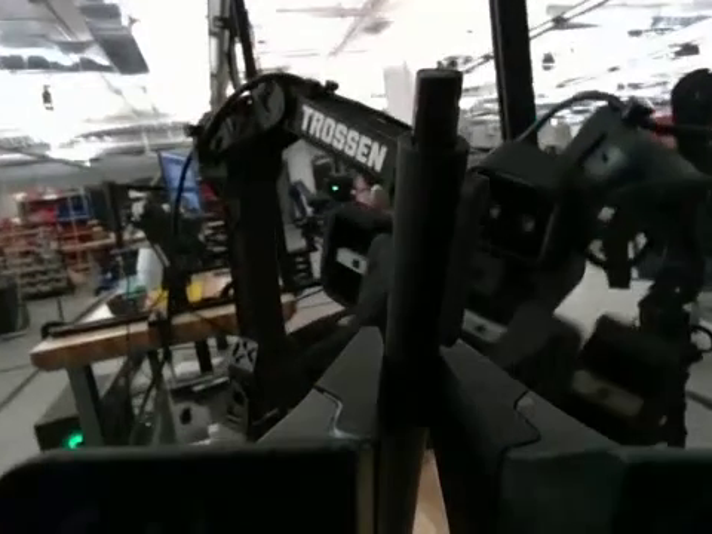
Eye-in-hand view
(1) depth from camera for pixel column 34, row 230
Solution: 4.90 m
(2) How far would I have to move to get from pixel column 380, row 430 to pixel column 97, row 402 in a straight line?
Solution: 1.68 m
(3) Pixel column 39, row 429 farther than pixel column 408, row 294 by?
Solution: 1.65 m
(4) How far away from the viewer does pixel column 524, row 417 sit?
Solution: 0.06 m
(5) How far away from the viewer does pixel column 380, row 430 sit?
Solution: 0.06 m
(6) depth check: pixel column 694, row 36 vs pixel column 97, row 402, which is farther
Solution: Pixel column 694, row 36
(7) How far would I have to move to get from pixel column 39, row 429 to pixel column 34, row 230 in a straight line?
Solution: 3.91 m
